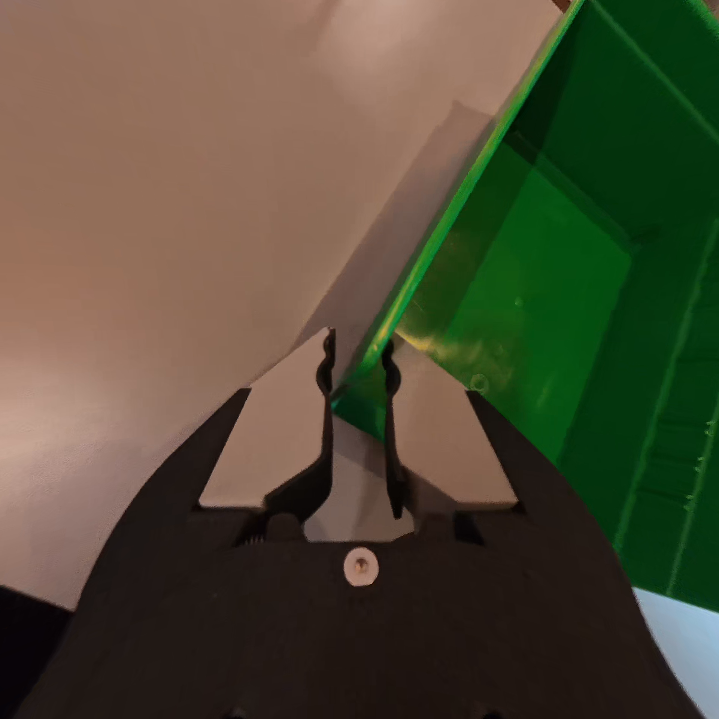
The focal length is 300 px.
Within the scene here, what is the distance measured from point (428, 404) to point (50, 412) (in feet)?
0.62

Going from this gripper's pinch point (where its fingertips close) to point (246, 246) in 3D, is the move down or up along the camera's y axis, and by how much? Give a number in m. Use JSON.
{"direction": "up", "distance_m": 0.057}

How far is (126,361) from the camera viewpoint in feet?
0.54

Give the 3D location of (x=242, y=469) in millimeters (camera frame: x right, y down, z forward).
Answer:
(-27, 25, 70)

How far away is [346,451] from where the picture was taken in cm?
19.5

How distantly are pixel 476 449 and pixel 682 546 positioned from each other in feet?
0.60

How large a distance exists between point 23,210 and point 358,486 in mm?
241

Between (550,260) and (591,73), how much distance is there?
11.8 cm

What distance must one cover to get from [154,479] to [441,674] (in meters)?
0.06

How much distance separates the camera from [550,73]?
0.21 metres

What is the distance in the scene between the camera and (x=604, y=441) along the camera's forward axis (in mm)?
216

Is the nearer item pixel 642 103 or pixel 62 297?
pixel 62 297

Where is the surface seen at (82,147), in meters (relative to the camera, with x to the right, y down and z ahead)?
(-0.155, -0.118, 0.168)

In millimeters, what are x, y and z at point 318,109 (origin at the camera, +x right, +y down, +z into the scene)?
(-29, -174, 210)

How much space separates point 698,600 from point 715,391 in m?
0.11

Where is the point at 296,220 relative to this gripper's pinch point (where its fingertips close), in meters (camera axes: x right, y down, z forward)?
(-0.041, -0.078, 0.047)

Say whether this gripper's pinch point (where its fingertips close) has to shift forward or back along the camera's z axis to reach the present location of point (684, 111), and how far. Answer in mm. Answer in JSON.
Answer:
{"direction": "forward", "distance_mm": 41}

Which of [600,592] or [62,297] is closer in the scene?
[600,592]

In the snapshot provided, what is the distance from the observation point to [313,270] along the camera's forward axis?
0.20 metres

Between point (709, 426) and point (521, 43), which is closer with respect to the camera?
point (709, 426)

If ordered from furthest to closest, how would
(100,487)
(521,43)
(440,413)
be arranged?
(521,43) → (100,487) → (440,413)

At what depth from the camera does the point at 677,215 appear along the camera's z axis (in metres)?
0.24

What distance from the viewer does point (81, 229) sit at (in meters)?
0.17

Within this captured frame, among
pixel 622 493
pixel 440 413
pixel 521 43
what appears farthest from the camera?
pixel 521 43

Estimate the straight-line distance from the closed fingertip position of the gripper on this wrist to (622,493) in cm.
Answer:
19.9

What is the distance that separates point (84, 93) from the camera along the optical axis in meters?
0.17

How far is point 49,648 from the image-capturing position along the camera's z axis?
14.6 centimetres
